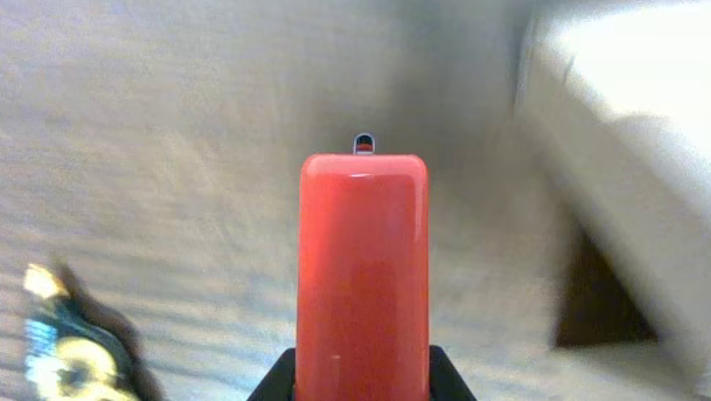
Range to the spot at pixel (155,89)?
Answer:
About 21.0 cm from the camera.
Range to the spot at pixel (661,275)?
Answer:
About 19.1 cm from the camera.
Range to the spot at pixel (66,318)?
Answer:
About 18.0 cm from the camera.
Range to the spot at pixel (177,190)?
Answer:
About 20.1 cm from the camera.
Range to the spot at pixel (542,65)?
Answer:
About 21.0 cm from the camera.
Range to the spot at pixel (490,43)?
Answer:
About 21.2 cm from the camera.
